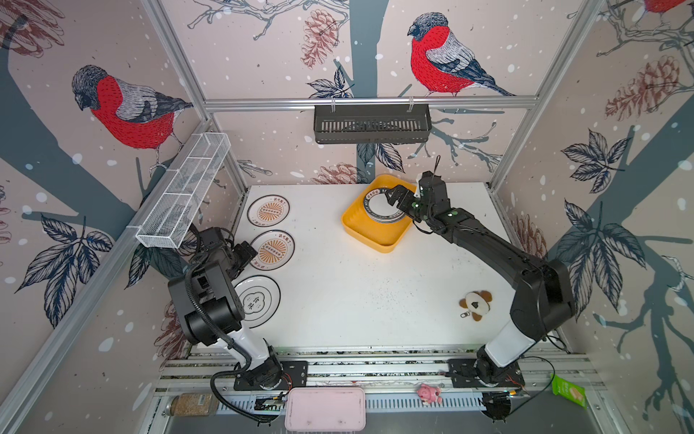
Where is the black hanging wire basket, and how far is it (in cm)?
(332, 124), 95.1 cm
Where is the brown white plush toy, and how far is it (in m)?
(477, 303), 0.844 m
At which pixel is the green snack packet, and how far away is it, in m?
(577, 394), 0.703 m
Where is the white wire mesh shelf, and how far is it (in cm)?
(184, 184), 80.8 cm
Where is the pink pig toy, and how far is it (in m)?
(428, 395), 0.690 m
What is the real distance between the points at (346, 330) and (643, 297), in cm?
74.8
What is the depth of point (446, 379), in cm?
73.2
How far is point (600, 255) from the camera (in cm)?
71.3
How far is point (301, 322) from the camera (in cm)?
85.0
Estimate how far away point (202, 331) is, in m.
0.457
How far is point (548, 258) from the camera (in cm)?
91.6
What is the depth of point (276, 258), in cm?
99.0
